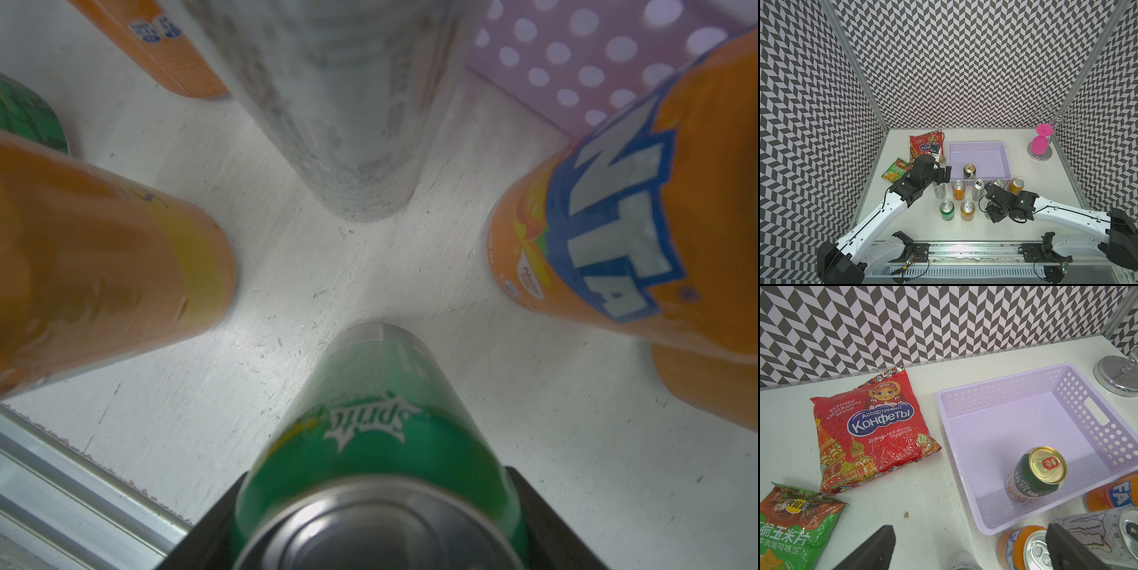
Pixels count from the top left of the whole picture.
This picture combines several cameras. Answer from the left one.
Input: need to line up on the Sprite can located at [376, 444], how much each way
A) right: 0.1 inches, up: 1.5 inches
B) right: 0.1 inches, down: 1.5 inches
Output: A) right: 0.1 inches, up: 1.5 inches
